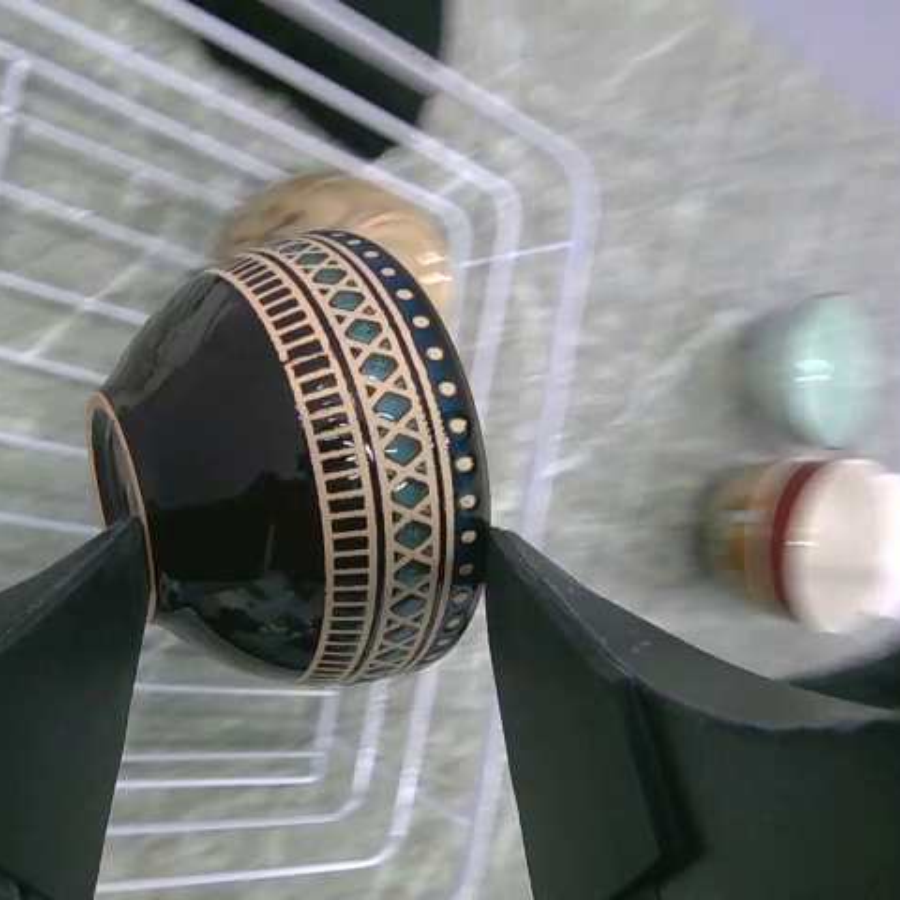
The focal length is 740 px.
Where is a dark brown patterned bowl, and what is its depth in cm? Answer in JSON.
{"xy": [299, 497], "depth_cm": 13.3}
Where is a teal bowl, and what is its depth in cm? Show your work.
Position in the image: (812, 364)
Edge pixels: (805, 301), (812, 444)
Apparent size = sqrt((812 - 805)^2 + (444 - 301)^2) = 143 px
Real size: about 10.2 cm
Distance from the camera = focal length * real size / apparent size = 740 * 10.2 / 143 = 52.8 cm
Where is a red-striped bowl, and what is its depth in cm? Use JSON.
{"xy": [824, 544], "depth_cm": 45.9}
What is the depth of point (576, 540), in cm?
47.3
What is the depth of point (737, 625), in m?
0.571
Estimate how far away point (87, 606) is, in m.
0.105
